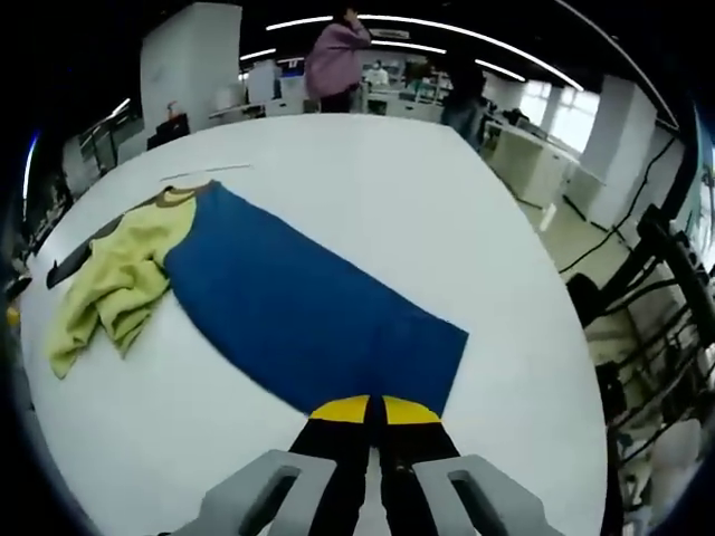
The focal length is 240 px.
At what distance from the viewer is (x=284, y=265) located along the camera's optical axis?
181mm

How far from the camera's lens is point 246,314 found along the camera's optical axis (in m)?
0.147

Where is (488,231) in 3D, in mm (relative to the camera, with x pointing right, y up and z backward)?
(136, 65, -244)

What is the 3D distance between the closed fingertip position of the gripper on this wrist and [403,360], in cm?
1.7

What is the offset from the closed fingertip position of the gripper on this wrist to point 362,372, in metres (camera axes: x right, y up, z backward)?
(-0.016, 0.007, -0.003)

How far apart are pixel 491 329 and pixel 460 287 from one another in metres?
0.044

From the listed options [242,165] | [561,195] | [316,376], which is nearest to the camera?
[316,376]

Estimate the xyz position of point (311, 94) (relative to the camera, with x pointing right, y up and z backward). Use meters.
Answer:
(-0.431, 1.415, -1.258)

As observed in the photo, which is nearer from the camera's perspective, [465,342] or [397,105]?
[465,342]

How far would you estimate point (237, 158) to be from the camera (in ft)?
1.244

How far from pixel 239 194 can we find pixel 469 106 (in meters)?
1.889

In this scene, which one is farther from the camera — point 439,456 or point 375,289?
point 375,289

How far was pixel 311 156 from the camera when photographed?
0.364m

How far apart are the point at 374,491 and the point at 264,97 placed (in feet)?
8.715

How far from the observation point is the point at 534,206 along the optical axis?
2212mm

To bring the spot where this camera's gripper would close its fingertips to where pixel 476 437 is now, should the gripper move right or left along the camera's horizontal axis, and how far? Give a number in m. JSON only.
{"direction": "right", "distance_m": 0.051}

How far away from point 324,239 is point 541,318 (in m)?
0.209

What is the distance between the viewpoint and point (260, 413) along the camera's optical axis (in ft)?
0.366

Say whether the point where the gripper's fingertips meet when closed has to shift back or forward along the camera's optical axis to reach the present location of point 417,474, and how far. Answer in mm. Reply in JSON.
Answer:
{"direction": "back", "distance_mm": 77}

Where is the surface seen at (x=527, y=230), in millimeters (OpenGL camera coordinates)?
(211, 78, -261)

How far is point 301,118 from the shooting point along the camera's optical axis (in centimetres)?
65.8

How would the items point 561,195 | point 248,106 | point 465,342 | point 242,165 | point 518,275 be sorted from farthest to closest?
1. point 561,195
2. point 248,106
3. point 242,165
4. point 518,275
5. point 465,342

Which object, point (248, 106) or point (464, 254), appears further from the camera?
point (248, 106)

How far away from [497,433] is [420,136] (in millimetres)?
646

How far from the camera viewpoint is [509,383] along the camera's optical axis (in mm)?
131

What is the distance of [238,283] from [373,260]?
11.1cm

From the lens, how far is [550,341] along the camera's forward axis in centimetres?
15.3
